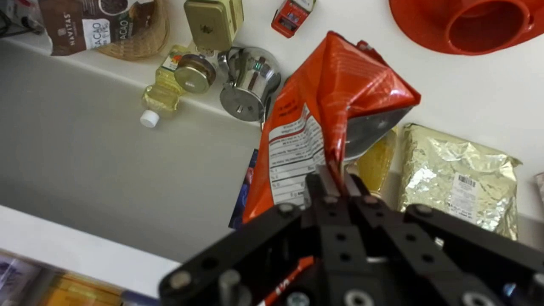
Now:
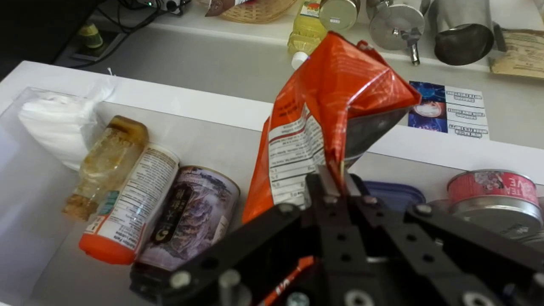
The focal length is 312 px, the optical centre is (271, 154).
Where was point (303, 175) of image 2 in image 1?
moved
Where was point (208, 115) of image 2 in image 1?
out of view
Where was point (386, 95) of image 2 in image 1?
moved
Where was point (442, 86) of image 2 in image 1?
hidden
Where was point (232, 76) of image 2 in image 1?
[81, 118]
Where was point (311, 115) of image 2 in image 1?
moved
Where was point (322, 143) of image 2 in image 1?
moved
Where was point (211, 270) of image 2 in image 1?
on the gripper
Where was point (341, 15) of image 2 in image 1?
[195, 82]
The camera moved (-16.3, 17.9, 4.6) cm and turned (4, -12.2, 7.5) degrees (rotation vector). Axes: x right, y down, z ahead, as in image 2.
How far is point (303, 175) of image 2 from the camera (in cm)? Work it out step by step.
In image 1: it moved, so can't triangulate
Depth ≈ 17.9 cm
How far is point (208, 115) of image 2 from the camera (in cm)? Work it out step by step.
In image 1: out of view, so can't triangulate
Depth ≈ 32.9 cm
